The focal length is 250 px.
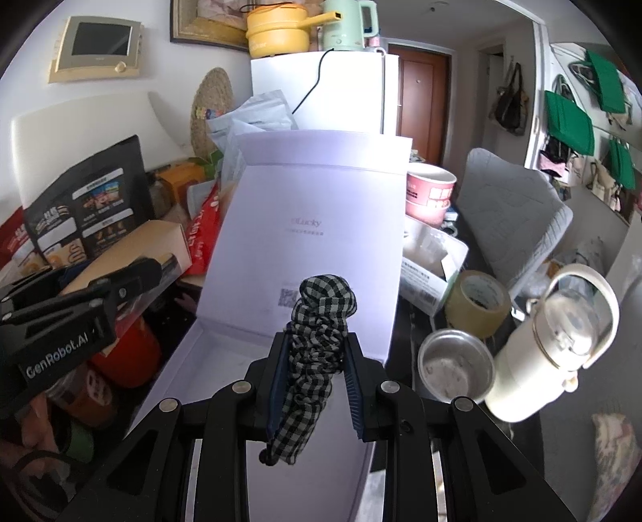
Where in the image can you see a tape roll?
[478, 301]

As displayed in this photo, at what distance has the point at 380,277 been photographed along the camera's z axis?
9.71 inches

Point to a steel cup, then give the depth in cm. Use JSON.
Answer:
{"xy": [454, 370], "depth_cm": 25.9}

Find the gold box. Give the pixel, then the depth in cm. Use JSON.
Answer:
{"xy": [133, 249], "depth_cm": 13.2}

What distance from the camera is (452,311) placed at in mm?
320

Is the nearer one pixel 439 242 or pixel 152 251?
pixel 152 251

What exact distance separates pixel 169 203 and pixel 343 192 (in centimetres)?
34.2

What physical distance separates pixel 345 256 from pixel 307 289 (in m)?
0.15

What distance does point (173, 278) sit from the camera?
6.46 inches

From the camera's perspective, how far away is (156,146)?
1.249 ft

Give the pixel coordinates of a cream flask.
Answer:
[558,345]

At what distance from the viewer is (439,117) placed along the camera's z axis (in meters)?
2.68

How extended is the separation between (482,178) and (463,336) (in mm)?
522

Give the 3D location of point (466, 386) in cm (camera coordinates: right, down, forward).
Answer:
(18.5, 13.7, 23.8)

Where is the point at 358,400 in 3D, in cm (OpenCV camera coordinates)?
(1.4, 4.3, 7.6)

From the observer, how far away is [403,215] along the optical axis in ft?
0.86

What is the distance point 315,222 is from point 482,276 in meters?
0.28

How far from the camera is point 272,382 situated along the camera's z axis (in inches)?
3.17

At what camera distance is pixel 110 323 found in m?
0.07

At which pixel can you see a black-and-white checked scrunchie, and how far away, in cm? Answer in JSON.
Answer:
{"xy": [317, 345], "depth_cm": 11.0}

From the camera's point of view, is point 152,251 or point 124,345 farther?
point 124,345

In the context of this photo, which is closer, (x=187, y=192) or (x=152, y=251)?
(x=152, y=251)
